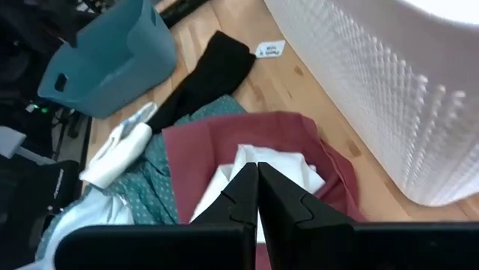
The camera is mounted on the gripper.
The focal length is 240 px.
- quick one: does the black fabric cloth seen at (220,72) have to move left or right to line up with the gripper?
- Right
- In the image, to move the black fabric cloth seen at (220,72) to the maroon cloth seen at (202,142), is the direction down or up?
- Down
- Which horizontal direction, as seen in the wrist camera image, should the maroon cloth seen at (202,142) be moved so it's aligned with the gripper?
- Right
- Is the black fabric cloth seen at (220,72) farther from the camera than the maroon cloth seen at (202,142)? Answer farther if so, closer if not.
- Farther
